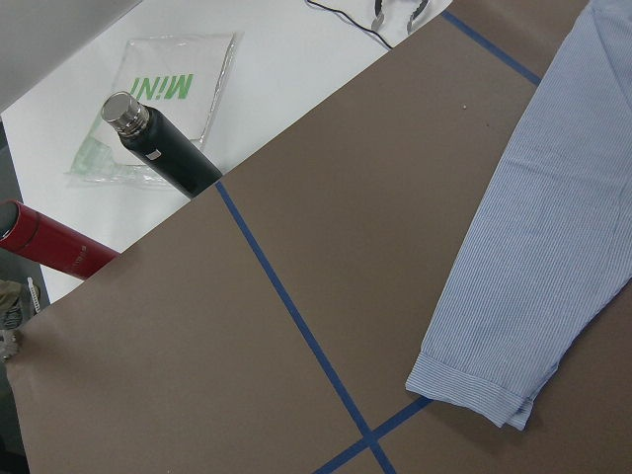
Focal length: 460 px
Input: Depth comparison between the spot at (158, 78) and the spot at (67, 415): which is farther?
Output: spot at (158, 78)
Input: Can the camera see the red bottle right now? Write 1 for yes and 0 for no.
Output: 1
